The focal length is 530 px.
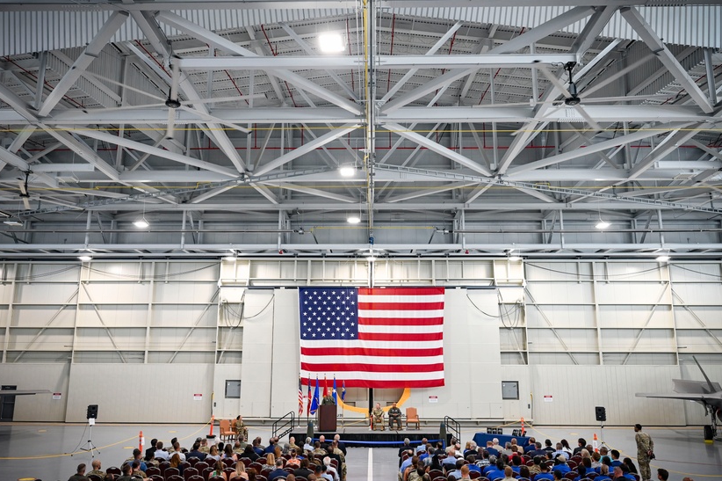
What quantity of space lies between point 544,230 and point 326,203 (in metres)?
9.24

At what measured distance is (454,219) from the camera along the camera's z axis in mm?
25998

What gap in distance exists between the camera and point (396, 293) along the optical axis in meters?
24.4

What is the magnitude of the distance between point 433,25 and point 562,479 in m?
11.4

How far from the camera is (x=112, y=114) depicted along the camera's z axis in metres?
12.6

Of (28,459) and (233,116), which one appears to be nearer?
(233,116)

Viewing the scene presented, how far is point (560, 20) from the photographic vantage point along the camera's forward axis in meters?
8.76

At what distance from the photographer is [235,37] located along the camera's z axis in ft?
47.3

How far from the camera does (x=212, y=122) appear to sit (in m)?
12.7

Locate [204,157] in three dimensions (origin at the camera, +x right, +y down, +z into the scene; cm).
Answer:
(-676, -356, 2298)

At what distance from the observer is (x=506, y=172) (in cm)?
1645

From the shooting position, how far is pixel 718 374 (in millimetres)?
24790

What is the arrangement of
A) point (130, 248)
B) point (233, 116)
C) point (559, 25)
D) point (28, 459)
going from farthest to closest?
point (130, 248) > point (28, 459) > point (233, 116) > point (559, 25)

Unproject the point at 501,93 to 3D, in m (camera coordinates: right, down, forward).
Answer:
(4.94, -5.14, 18.76)

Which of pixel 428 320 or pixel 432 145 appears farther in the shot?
pixel 428 320

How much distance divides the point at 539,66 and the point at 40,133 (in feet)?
54.8

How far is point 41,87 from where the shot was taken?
461 inches

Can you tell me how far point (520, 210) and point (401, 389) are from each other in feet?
33.6

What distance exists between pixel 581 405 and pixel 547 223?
28.2 feet

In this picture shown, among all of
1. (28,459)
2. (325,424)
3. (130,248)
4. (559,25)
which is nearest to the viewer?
(559,25)

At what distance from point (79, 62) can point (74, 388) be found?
20.6m

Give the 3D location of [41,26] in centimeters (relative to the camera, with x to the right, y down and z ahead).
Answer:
(-626, -418, 1043)

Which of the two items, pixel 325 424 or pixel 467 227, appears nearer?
pixel 325 424
